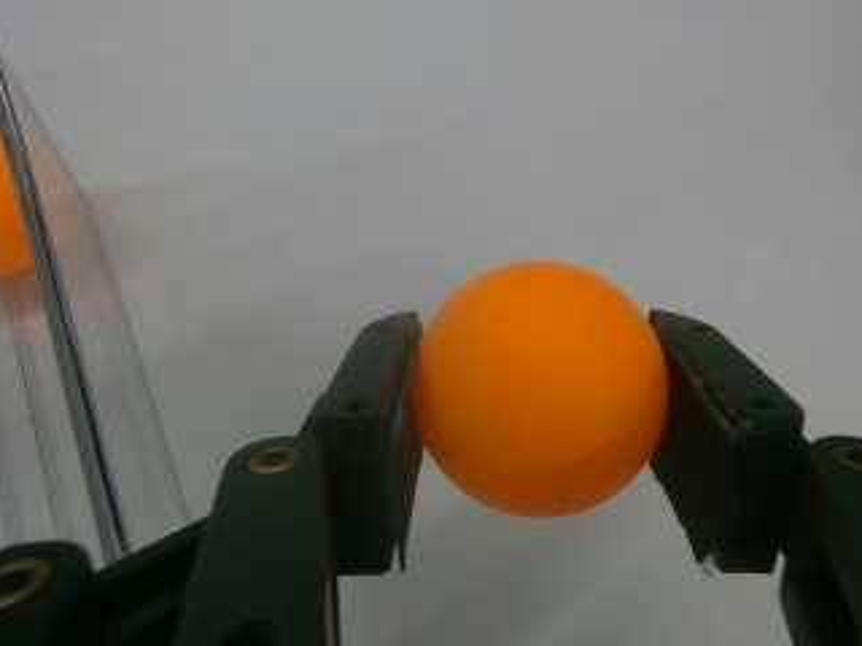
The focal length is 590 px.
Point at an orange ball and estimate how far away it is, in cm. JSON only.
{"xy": [542, 370], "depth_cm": 7.5}
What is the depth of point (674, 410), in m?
0.084
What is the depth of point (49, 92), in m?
0.210
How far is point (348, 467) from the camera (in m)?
0.072
